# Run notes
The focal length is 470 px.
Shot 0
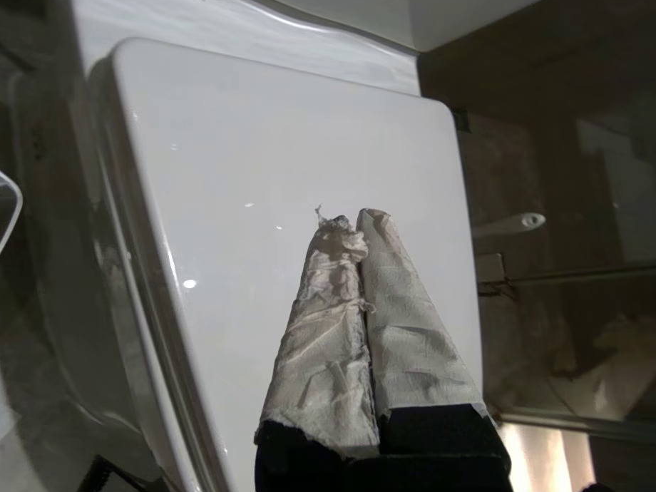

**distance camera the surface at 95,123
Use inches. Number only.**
11.8

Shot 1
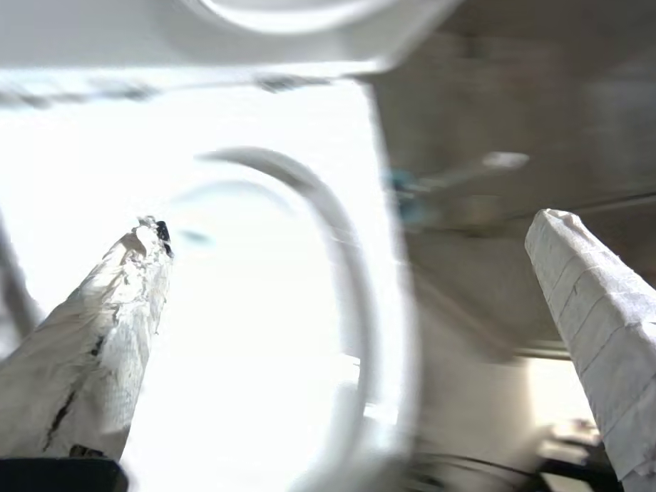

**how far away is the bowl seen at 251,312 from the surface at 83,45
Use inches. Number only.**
15.4

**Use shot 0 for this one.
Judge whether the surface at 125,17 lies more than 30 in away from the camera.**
nope

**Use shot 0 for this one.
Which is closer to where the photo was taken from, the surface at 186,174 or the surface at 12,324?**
surface at 186,174

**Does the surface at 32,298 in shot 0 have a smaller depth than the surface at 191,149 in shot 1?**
nope

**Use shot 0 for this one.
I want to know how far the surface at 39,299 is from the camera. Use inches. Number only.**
25.0

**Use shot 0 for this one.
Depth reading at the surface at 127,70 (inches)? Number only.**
11.4

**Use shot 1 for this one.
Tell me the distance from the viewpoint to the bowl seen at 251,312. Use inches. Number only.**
24.4

